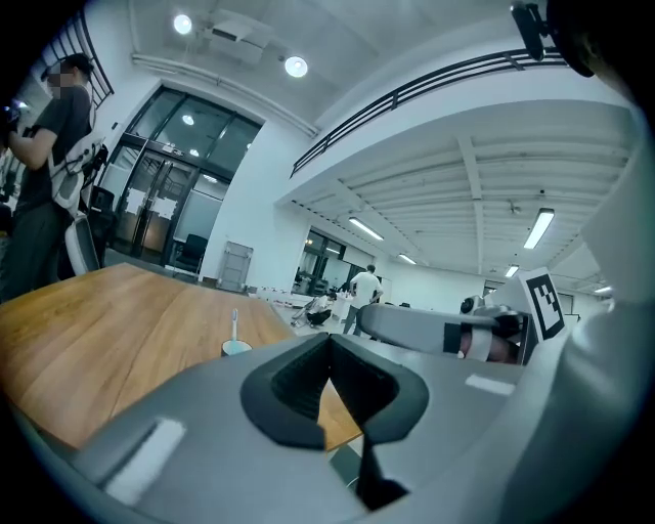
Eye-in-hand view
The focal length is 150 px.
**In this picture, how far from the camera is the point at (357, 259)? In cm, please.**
Roughly 583.2 centimetres.

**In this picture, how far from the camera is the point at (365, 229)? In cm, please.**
Roughly 336.8 centimetres.

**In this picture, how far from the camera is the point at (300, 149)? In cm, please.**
Roughly 394.6 centimetres.

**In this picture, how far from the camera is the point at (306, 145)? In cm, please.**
Roughly 402.6 centimetres.

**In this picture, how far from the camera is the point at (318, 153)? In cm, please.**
Roughly 278.2 centimetres.

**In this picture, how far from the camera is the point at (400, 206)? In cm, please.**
Roughly 257.8 centimetres.

